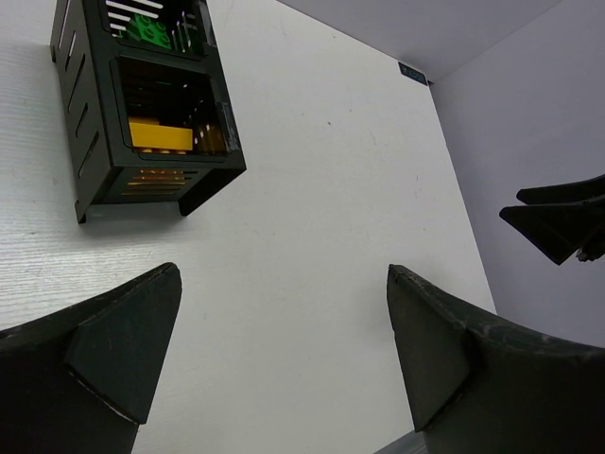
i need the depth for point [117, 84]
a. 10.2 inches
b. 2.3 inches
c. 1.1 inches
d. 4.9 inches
a.
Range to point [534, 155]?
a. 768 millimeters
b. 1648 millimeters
a.
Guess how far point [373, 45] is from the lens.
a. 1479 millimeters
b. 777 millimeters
b.
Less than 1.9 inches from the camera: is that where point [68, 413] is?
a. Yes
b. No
b.
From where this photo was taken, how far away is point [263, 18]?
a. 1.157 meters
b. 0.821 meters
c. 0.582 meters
c.
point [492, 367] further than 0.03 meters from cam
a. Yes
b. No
a.
